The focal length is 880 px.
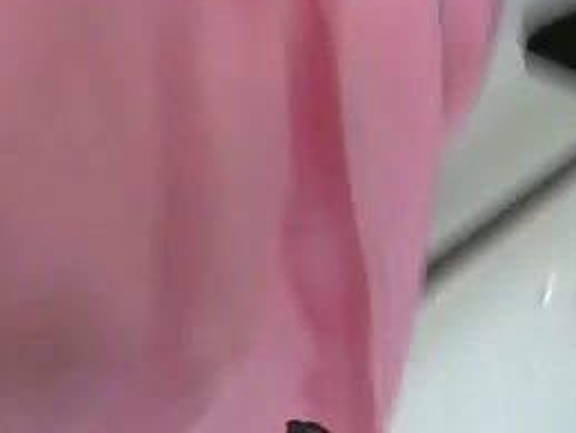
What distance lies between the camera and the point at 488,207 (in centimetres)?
41.0

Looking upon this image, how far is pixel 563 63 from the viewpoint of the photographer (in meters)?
0.232

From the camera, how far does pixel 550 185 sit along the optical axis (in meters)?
0.419

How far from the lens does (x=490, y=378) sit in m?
0.439

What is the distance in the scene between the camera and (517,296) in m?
0.430

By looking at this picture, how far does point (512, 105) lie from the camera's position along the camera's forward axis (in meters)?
0.400

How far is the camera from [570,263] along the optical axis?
0.436 metres

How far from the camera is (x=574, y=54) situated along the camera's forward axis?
230 mm
